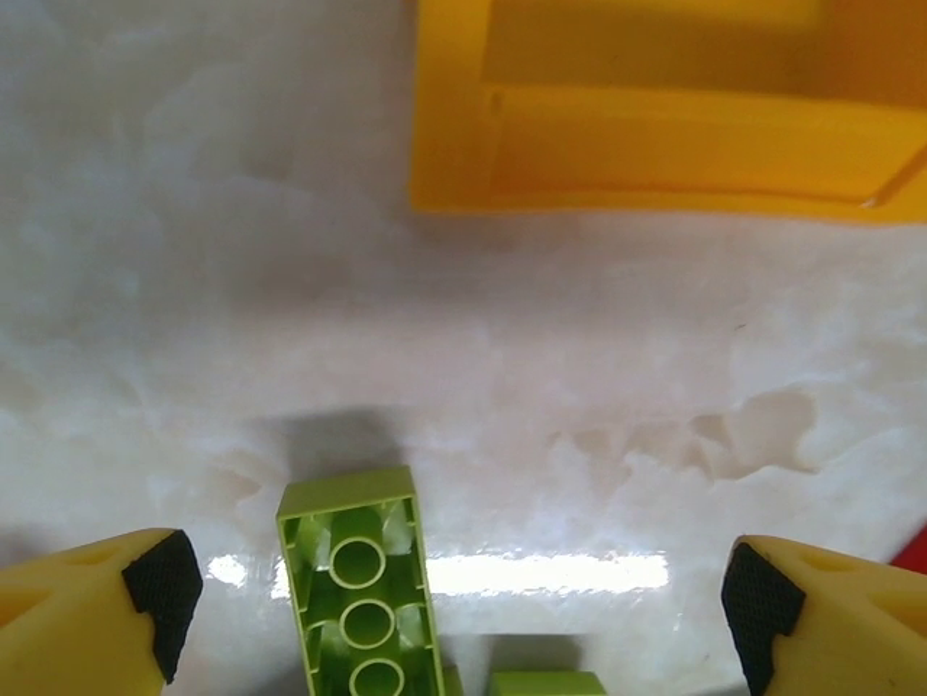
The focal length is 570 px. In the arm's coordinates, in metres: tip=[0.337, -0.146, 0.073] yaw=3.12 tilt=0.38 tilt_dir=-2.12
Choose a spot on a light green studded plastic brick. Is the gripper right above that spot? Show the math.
Light green studded plastic brick: at (349, 528)
Going straight down, the gripper lands at: (413, 453)
Error right in the picture: about -0.017 m
Error up in the picture: about -0.012 m
Picture right, in the arm's axes = (cos(yaw), sin(yaw)) = (cos(3.12), sin(3.12)) = (-1.000, 0.022)
Picture up, in the arm's axes = (-sin(yaw), cos(yaw)) = (-0.022, -1.000)
Move = error right * picture right + error up * picture up = -0.017 * (-1.000, 0.022) + (-0.012) * (-0.022, -1.000) = (0.017, 0.012) m
New position = tip + move = (0.337, -0.146) + (0.017, 0.012) = (0.354, -0.134) m
Distance to move = sqrt(0.017^2 + 0.012^2) = 0.021 m
Lined up (within 0.02 m)? 0.021 >= 0.02, so no
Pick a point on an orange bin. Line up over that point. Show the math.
Orange bin: at (784, 108)
Going straight down, the gripper lands at: (413, 453)
Error right in the picture: about 0.065 m
Error up in the picture: about 0.078 m
Picture right, in the arm's axes = (cos(yaw), sin(yaw)) = (cos(3.12), sin(3.12)) = (-1.000, 0.022)
Picture up, in the arm's axes = (-sin(yaw), cos(yaw)) = (-0.022, -1.000)
Move = error right * picture right + error up * picture up = 0.065 * (-1.000, 0.022) + 0.078 * (-0.022, -1.000) = (-0.067, -0.077) m
New position = tip + move = (0.337, -0.146) + (-0.067, -0.077) = (0.270, -0.223) m
Distance to move = sqrt((-0.067)^2 + (-0.077)^2) = 0.102 m
Lined up before moving (within 0.02 m)? 0.102 >= 0.02, so no
